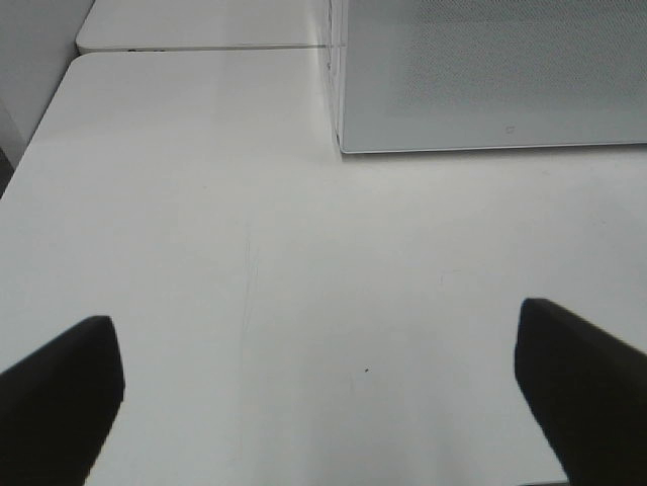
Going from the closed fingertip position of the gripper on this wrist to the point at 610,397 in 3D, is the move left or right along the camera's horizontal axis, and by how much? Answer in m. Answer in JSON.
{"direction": "right", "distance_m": 0.050}

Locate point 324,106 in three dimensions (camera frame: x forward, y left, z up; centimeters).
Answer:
(60.4, -0.3, 13.8)

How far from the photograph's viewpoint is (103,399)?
0.366 ft

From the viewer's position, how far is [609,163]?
536mm

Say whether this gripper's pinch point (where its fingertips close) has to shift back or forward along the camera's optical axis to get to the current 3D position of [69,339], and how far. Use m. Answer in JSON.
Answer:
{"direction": "back", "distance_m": 0.018}

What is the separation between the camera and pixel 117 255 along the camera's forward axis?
18.12 inches

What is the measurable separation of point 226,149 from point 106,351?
0.46 m

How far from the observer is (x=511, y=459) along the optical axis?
13.64 inches

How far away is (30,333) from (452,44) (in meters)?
0.43

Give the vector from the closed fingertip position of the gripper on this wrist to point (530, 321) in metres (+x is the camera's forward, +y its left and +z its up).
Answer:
(-0.007, -0.047, 0.009)

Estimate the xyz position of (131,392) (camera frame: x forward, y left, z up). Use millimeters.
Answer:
(378, 143, -129)

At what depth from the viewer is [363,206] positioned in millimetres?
498

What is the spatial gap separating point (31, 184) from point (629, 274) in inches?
22.91

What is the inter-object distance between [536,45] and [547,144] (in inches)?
5.00

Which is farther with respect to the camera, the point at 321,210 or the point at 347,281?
the point at 321,210

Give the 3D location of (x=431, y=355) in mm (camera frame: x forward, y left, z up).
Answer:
(396, -87, -107)

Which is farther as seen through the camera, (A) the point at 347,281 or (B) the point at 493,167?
(B) the point at 493,167

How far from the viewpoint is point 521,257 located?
0.46 meters

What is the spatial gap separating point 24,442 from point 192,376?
1.039 ft

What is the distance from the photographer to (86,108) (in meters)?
0.60

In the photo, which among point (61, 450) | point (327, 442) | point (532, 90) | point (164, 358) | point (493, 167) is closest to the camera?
point (61, 450)

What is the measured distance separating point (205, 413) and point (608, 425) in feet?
1.07

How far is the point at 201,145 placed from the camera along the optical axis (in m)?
0.56

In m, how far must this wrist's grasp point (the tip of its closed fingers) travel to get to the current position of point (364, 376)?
0.28

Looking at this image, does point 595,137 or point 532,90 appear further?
point 595,137

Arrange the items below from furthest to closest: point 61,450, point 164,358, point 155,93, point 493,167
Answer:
1. point 155,93
2. point 493,167
3. point 164,358
4. point 61,450

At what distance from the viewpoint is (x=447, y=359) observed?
1.290 feet
